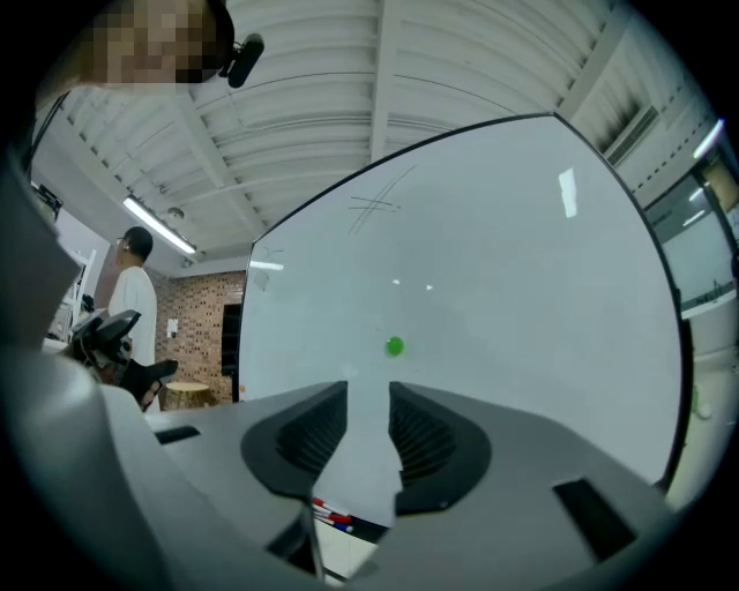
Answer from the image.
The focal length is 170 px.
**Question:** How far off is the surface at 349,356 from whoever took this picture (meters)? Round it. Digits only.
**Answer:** 0.33

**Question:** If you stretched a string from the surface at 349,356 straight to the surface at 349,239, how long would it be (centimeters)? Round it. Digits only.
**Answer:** 26

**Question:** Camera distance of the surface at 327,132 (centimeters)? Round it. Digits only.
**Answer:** 116

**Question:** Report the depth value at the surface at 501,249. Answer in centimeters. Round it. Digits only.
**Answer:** 24

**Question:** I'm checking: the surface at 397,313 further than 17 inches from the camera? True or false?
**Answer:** false

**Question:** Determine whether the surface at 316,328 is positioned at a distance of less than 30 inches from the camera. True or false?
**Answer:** true

